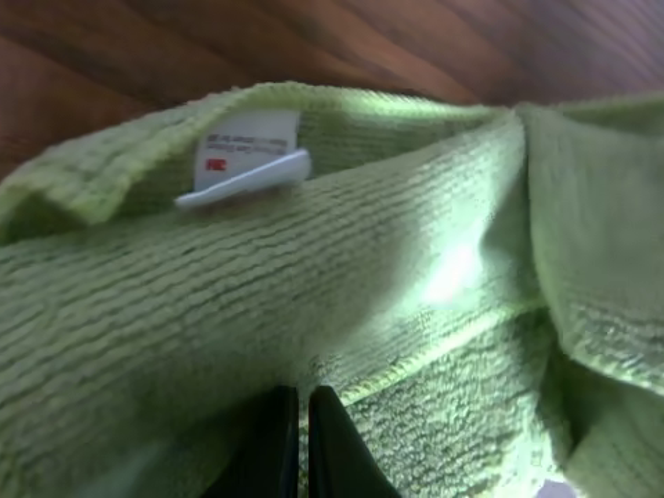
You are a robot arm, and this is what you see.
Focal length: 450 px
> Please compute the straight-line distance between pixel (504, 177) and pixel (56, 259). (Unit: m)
0.107 m
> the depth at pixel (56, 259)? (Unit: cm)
6.4 cm
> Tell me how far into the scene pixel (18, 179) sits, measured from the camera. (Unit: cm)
6.7 cm
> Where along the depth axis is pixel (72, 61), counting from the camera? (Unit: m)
0.074 m
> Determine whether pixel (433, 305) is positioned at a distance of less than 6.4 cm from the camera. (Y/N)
N
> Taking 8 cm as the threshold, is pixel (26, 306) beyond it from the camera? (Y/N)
N
